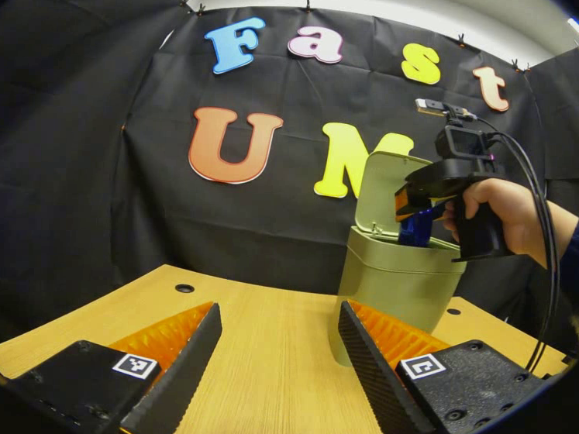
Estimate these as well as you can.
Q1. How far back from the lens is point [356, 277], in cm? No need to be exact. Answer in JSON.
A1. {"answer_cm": 38}

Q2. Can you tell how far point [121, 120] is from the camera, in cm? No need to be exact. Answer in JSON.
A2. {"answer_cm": 63}

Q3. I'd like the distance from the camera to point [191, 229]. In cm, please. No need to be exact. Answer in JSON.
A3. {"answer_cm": 75}

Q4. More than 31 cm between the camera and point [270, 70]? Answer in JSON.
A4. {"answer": true}

